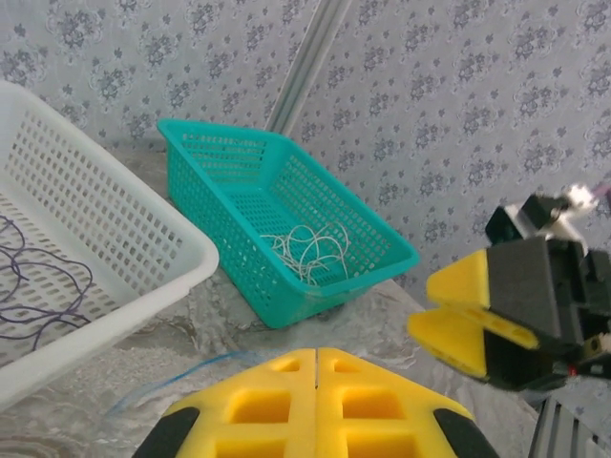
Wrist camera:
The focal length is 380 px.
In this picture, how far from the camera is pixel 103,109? 22.4 inches
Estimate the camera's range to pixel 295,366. 3.2 inches
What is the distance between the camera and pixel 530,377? 9.2 inches
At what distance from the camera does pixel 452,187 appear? 25.9 inches
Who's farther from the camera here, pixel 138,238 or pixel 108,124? pixel 108,124
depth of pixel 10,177 16.5 inches
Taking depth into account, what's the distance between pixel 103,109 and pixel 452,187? 23.0 inches
